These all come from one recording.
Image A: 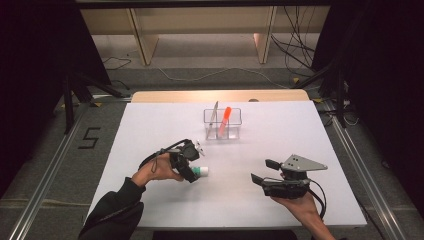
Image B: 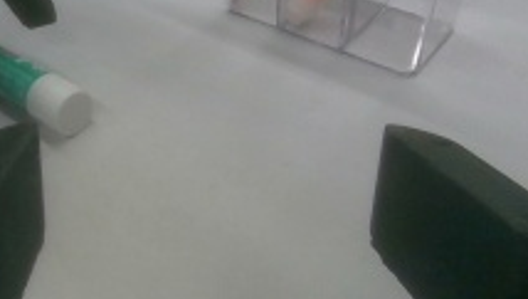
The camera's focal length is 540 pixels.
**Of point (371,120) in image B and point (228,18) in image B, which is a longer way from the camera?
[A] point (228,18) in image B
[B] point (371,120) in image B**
[A]

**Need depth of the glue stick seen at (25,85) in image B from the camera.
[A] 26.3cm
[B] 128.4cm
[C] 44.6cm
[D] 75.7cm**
[A]

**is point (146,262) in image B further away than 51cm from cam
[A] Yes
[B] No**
[B]

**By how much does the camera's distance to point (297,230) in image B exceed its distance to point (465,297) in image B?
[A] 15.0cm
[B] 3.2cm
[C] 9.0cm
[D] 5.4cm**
[A]

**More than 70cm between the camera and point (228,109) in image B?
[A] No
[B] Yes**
[A]

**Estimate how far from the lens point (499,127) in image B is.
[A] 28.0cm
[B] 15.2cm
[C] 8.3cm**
[A]

